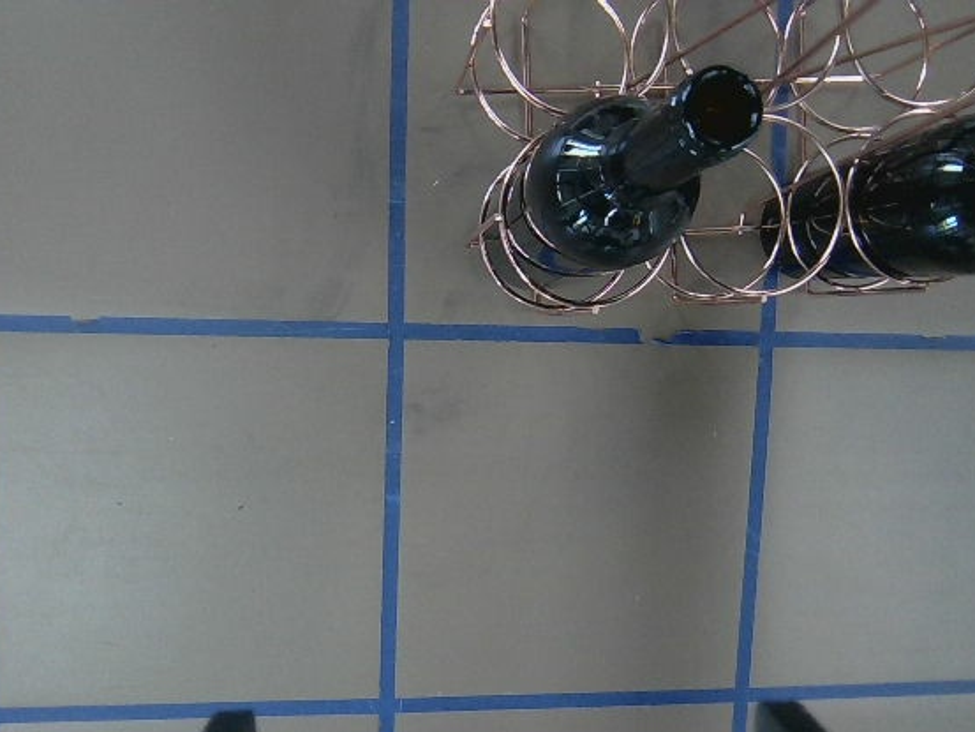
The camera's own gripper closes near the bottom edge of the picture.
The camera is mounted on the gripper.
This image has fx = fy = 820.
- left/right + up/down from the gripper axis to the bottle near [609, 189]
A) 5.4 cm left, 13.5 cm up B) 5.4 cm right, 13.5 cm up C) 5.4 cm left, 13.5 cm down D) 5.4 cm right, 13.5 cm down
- B
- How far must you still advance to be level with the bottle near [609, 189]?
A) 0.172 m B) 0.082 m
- A
